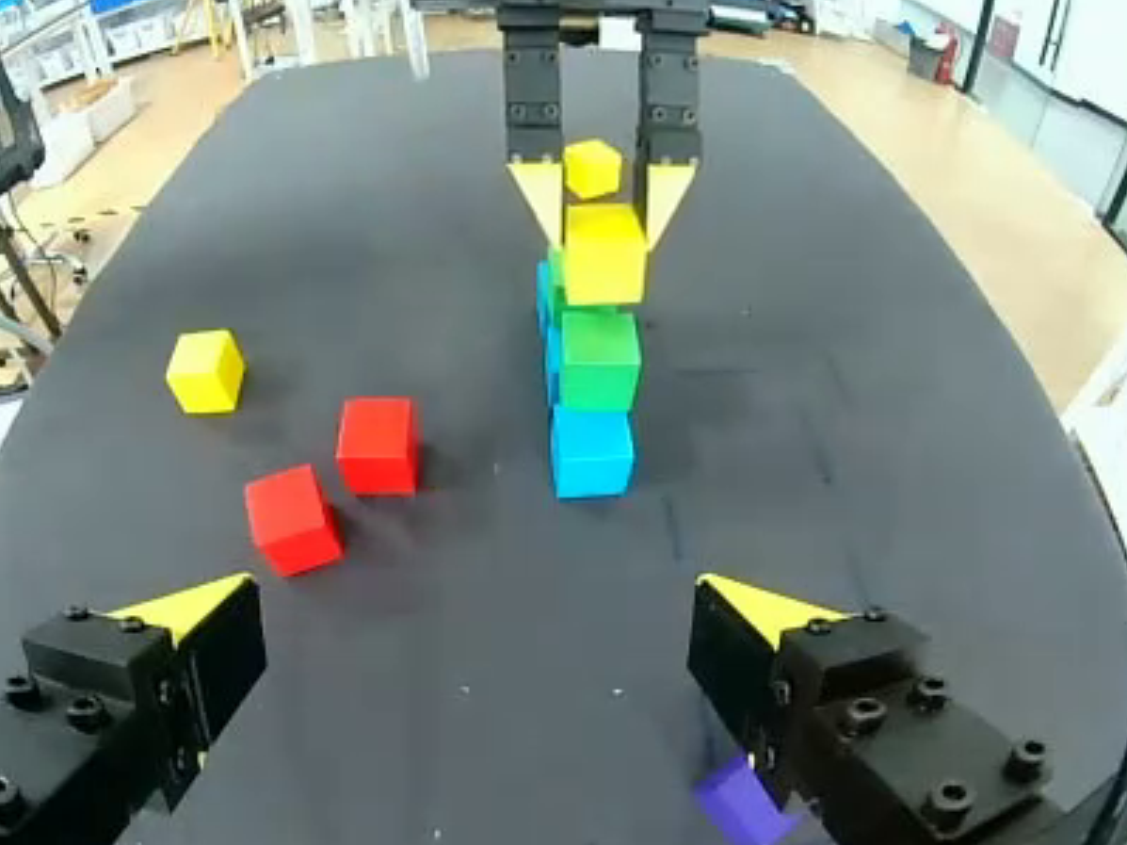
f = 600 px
the green cube at column 603, row 354 grip opening (centimeters) = 3.0
the red cube at column 377, row 439 width (centimeters) = 3.3
grip width for the blue cube at column 588, row 439 (centimeters) = 3.3
3D dist the yellow cube at column 207, row 365 to the green cube at column 603, row 354 (centimeters) = 18.9
depth reading for the red cube at column 377, row 439 (centimeters) = 24.2
